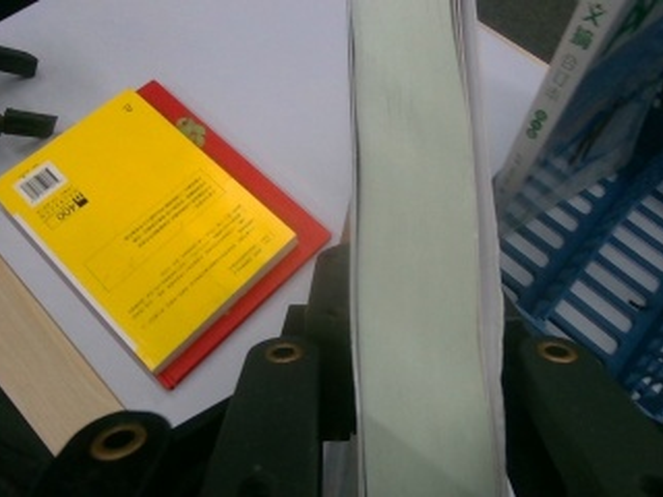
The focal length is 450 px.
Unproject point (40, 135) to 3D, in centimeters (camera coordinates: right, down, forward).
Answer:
(-26.7, -10.4, 42.4)

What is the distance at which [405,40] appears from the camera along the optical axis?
3.30 inches

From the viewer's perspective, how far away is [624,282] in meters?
0.367

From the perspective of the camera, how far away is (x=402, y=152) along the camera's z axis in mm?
78

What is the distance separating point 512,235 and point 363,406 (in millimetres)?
356

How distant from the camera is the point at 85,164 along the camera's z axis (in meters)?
0.390

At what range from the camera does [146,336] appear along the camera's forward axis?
1.095 ft

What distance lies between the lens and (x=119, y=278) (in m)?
0.350

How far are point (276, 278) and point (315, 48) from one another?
25.9cm

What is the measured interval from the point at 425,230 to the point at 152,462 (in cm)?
5.1

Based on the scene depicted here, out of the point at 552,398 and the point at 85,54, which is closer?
the point at 552,398

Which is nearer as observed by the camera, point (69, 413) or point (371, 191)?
point (371, 191)

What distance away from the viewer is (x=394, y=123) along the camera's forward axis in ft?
0.260

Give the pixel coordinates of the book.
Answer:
(587, 94)

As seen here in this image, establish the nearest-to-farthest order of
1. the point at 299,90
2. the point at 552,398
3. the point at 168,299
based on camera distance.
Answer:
1. the point at 552,398
2. the point at 168,299
3. the point at 299,90

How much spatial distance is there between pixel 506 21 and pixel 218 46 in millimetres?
1223

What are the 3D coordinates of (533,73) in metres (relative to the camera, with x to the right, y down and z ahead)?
(0.212, -0.184, 0.460)

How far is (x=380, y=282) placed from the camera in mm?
72
